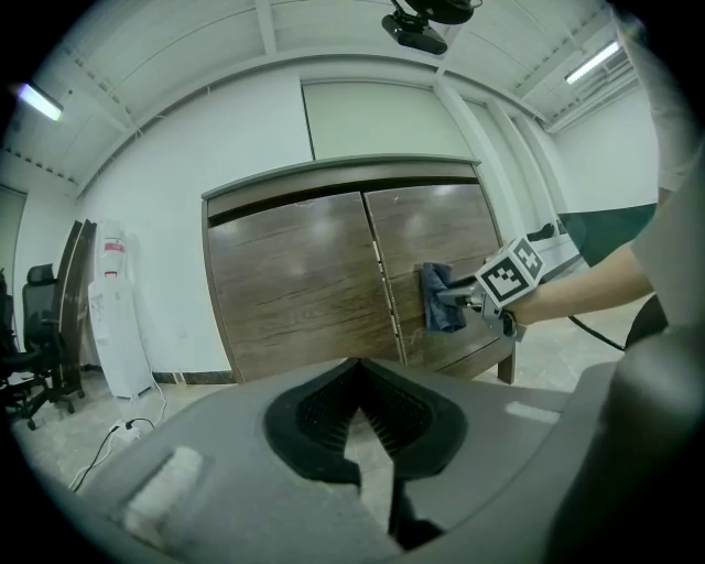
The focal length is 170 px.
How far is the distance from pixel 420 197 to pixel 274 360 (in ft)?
1.63

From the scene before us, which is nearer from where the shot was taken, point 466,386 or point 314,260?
point 466,386

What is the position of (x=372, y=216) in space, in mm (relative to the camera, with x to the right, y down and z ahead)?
(40, -136, 346)

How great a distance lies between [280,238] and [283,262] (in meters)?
0.05

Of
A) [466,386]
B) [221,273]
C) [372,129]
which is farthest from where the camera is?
[372,129]

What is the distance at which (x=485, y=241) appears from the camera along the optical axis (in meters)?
0.38

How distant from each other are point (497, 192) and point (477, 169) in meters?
1.24

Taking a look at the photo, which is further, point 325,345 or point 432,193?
point 432,193

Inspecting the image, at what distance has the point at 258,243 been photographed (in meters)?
0.32

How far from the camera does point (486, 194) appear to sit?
383 mm

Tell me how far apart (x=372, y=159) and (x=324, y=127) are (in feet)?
4.05

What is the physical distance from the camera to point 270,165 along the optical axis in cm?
82.9

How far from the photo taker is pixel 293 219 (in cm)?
32.7

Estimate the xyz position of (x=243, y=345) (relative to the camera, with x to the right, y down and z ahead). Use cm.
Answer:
(-23.6, 14.2, 30.3)

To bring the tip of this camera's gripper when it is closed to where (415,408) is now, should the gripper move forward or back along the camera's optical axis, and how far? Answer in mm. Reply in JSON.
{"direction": "back", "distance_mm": 52}

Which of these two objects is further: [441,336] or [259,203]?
[441,336]

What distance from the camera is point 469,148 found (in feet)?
3.89

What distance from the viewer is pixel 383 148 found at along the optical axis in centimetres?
111.6

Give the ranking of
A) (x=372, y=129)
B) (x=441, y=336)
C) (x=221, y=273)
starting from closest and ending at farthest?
1. (x=221, y=273)
2. (x=441, y=336)
3. (x=372, y=129)

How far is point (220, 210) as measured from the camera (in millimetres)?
303

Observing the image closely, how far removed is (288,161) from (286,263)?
0.90 metres

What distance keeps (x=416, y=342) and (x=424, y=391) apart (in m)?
0.32

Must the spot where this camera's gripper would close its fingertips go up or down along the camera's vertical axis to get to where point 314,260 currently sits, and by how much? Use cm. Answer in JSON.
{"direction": "up", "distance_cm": 9.1}

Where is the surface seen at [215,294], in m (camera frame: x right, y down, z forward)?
(-0.301, 0.034, 0.297)

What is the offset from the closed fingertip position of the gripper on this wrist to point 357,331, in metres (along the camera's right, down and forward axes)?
(-0.001, 0.055, 0.227)

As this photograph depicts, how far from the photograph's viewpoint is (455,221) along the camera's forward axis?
1.210 feet

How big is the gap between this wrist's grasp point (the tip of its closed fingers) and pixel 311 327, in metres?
0.24
